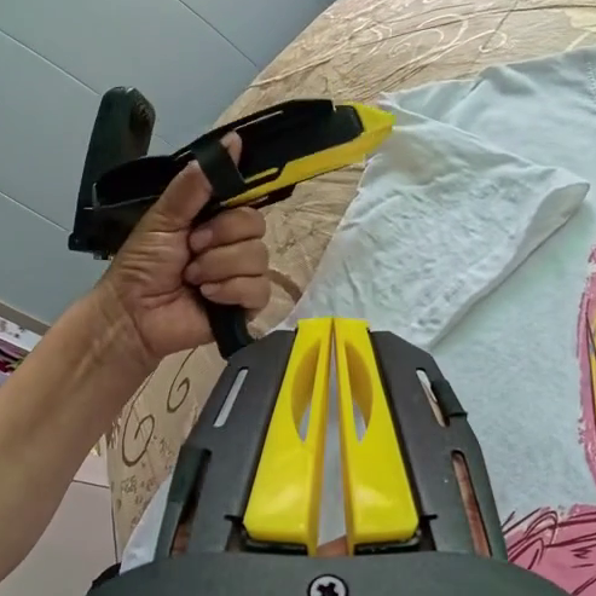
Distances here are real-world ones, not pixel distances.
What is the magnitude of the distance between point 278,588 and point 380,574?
0.054 ft

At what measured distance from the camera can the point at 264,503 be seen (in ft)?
0.20

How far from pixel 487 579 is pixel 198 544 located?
53mm

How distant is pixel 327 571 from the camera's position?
1.69 inches

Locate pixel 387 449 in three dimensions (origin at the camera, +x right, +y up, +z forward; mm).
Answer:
(20, -34, 70)

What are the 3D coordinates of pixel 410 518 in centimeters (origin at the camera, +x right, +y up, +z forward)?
(2.1, -4.3, 5.5)

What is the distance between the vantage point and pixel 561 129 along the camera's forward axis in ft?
0.69

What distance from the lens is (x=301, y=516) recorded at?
58 mm

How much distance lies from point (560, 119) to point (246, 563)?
0.35 meters

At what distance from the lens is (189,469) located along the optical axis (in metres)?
0.07

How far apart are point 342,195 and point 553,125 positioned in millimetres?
221

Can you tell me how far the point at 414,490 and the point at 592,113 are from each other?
33.0 cm

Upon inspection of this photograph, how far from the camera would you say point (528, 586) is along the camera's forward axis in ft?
0.11

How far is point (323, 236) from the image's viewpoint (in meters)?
0.35

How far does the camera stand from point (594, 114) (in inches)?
7.63

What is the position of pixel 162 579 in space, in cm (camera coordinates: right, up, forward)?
(-2.4, -4.6, 4.2)

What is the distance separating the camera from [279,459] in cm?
7.0
